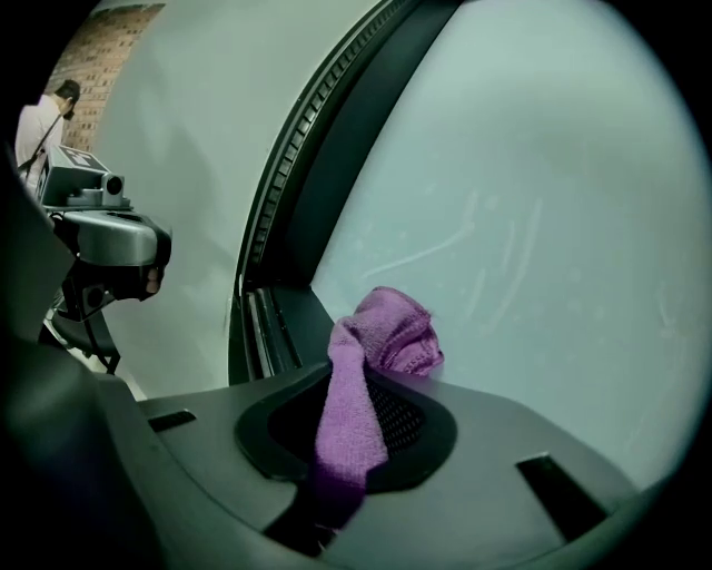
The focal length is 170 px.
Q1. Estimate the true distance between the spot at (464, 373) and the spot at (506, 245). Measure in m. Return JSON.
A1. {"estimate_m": 0.079}

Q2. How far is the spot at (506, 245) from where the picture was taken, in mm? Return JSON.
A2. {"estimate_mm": 74}

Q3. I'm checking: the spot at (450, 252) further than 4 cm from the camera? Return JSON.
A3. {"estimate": true}

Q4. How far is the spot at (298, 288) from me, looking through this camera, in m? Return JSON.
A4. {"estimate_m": 0.210}

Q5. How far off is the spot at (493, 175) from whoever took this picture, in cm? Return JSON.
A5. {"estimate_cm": 7.7}

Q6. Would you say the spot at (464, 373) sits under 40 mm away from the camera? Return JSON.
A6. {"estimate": false}

